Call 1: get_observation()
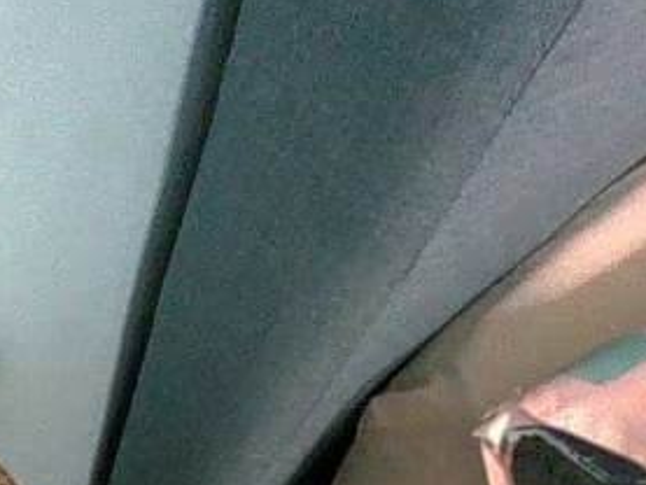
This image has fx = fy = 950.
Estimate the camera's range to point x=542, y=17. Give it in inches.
10.0 inches.
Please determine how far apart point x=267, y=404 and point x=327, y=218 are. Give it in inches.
5.4 inches.
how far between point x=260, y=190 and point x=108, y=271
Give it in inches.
3.6 inches.
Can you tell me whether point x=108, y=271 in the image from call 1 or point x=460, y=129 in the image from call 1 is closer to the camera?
Point x=460, y=129 in the image from call 1.
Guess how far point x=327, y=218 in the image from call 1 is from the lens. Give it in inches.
13.7 inches.
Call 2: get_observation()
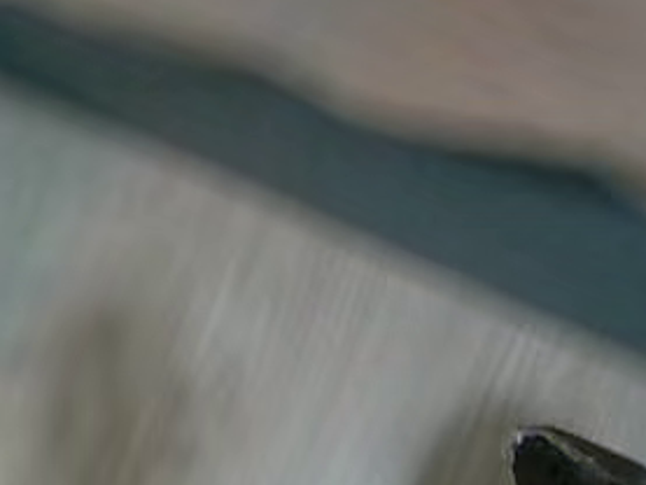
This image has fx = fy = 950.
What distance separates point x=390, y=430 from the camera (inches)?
21.3 inches.
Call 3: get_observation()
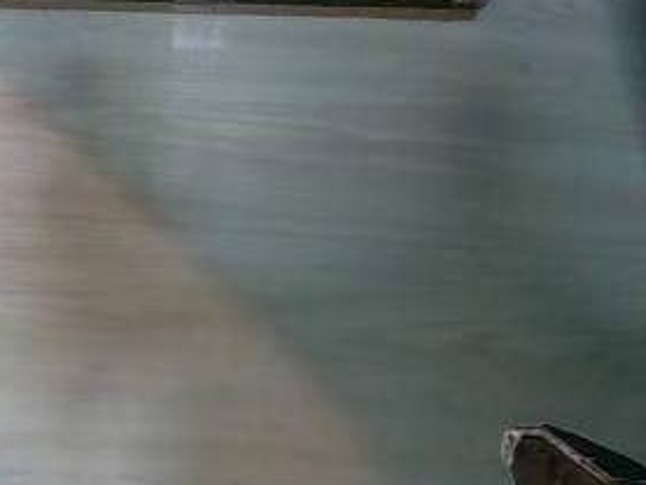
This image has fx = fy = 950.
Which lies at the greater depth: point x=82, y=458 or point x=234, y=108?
Point x=234, y=108.
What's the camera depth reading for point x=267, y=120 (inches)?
28.6 inches.
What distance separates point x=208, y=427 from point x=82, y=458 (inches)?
3.5 inches.
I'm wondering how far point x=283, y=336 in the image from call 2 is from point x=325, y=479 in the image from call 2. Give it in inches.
3.4 inches.
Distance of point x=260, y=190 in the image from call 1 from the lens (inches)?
14.8 inches.
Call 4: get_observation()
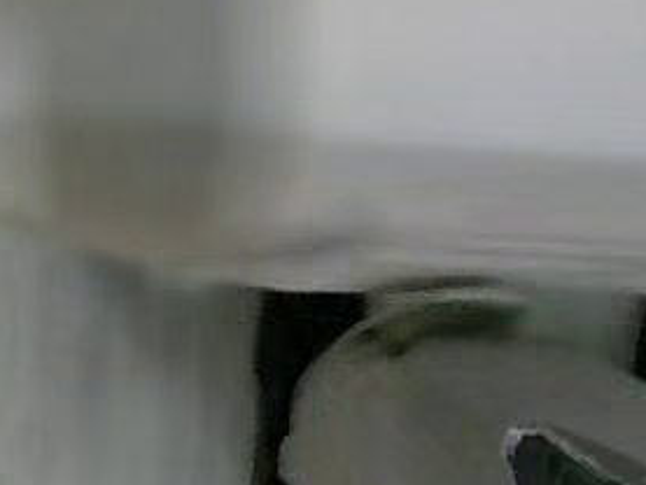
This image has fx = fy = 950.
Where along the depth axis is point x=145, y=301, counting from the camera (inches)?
24.8 inches.
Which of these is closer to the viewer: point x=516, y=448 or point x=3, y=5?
Point x=516, y=448.
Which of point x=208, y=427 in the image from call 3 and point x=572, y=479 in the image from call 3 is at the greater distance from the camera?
Point x=208, y=427 in the image from call 3.
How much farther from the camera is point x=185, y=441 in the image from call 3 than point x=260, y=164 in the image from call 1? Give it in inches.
10.5 inches.
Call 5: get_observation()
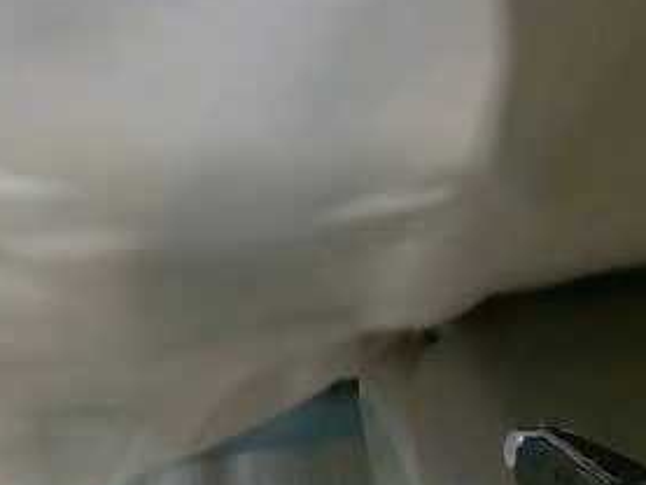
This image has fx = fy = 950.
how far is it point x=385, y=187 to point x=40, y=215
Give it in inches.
2.3 inches.
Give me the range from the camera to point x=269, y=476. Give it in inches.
20.3 inches.
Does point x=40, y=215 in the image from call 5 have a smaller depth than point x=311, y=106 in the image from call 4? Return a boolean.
True
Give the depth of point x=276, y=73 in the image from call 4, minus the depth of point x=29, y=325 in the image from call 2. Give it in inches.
-14.8 inches.
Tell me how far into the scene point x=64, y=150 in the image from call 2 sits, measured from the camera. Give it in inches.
23.1 inches.
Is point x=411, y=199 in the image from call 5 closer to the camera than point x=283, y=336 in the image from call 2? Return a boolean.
True
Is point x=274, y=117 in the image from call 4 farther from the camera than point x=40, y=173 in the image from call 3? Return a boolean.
False
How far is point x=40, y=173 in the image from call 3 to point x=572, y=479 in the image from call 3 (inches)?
24.5 inches.
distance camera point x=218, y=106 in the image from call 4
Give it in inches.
7.1 inches.
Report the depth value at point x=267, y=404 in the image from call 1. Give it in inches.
17.8 inches.
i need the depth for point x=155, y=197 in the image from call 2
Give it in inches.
22.9 inches.
